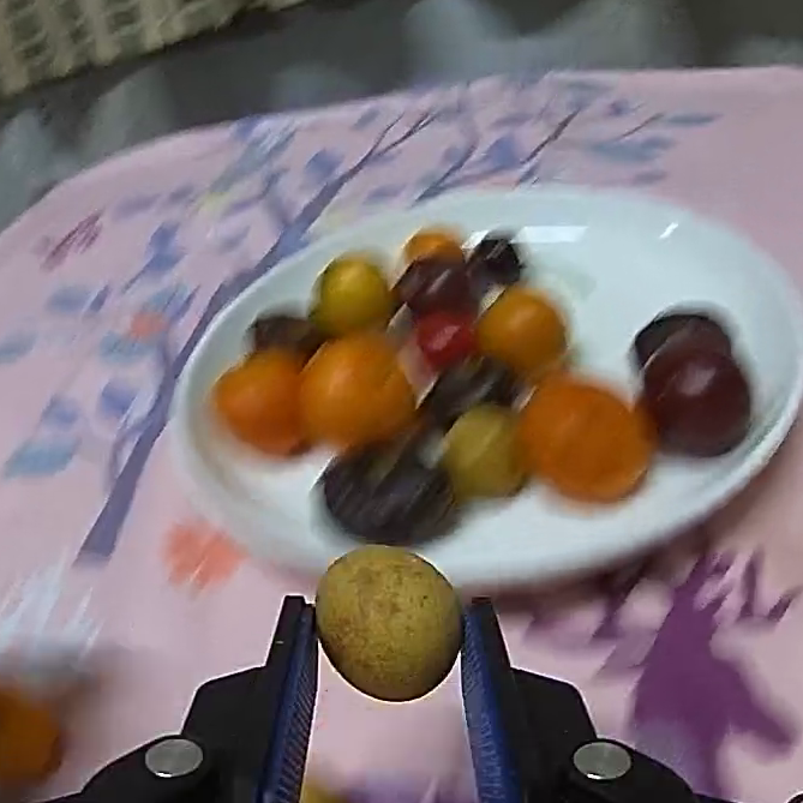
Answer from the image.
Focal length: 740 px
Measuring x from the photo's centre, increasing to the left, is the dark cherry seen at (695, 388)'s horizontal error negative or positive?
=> negative
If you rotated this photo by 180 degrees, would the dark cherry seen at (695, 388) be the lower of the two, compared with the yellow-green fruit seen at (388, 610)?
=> yes
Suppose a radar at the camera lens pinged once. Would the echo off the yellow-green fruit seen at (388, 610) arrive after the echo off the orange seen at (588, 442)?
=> no
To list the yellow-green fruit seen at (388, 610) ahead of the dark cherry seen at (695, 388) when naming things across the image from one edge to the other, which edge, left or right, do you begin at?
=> left
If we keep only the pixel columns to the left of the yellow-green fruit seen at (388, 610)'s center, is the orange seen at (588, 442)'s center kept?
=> no
